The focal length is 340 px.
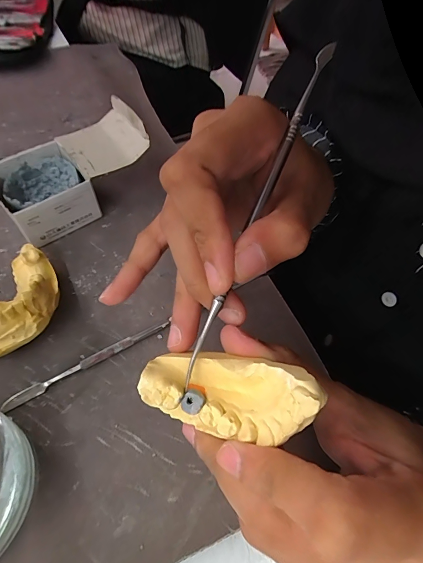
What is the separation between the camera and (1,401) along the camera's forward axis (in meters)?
0.184

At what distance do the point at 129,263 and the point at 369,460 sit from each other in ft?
0.410

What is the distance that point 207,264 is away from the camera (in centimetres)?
12.4

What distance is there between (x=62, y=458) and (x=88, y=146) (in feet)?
0.659

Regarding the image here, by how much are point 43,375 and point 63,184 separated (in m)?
0.138

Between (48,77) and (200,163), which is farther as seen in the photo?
(48,77)

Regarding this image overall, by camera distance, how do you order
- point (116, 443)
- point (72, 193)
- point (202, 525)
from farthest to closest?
point (72, 193), point (116, 443), point (202, 525)

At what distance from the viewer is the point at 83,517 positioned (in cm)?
15.8

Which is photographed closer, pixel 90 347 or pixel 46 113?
pixel 90 347

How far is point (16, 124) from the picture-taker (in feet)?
1.038

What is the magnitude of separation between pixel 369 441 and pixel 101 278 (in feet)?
0.582

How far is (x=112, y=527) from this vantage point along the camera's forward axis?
0.512 ft

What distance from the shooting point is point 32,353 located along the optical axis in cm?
20.0

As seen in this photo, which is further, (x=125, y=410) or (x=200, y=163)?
(x=125, y=410)

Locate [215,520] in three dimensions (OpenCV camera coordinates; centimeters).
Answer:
(0.2, 10.9, 15.7)

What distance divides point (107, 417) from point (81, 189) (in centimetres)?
14.5

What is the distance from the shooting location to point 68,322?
21.3cm

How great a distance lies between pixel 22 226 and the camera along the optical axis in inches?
8.68

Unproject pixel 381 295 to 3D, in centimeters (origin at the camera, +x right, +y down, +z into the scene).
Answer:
(13.2, 1.1, 26.7)

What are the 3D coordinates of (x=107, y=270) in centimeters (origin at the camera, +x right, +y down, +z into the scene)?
(-7.1, -0.7, 23.3)

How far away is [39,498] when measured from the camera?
6.36 inches

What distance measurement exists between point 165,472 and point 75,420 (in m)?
0.054

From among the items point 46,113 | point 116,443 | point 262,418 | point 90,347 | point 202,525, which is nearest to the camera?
point 262,418
